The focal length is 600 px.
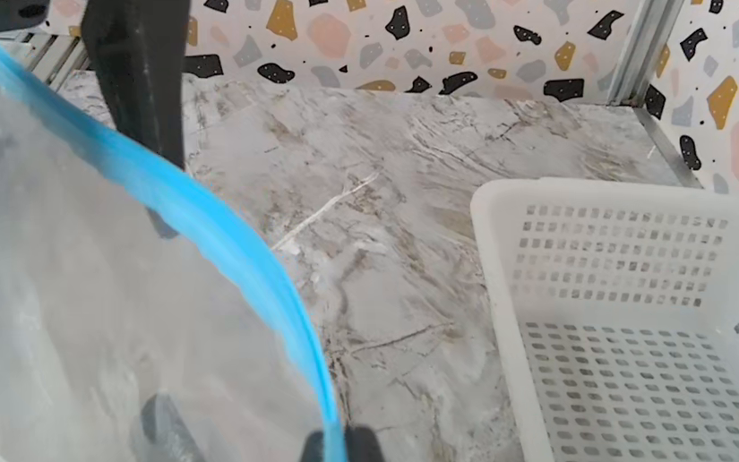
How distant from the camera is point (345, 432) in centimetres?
9.5

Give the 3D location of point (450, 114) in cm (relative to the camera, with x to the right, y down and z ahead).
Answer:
(9.5, -13.5, 71.7)

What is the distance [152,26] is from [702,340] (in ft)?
1.71

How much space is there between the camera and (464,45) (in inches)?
30.53

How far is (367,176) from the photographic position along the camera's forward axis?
62.0cm

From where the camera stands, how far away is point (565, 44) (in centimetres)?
78.2

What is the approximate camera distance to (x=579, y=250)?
19.70 inches

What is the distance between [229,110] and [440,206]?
0.847 ft

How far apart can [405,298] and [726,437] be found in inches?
9.58

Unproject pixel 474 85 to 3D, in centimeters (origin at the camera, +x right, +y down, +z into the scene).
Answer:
(14.2, -19.1, 81.6)

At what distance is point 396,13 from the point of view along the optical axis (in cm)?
74.2

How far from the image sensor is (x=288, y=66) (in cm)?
77.9

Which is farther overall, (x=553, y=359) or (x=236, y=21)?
(x=236, y=21)

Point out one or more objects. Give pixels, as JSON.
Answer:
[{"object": "zip-top bag", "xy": [70, 311]}]

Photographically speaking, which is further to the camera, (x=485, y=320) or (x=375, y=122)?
(x=375, y=122)

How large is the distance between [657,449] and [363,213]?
0.937 ft

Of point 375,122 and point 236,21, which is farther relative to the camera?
point 236,21

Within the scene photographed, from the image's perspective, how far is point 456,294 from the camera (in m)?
0.53
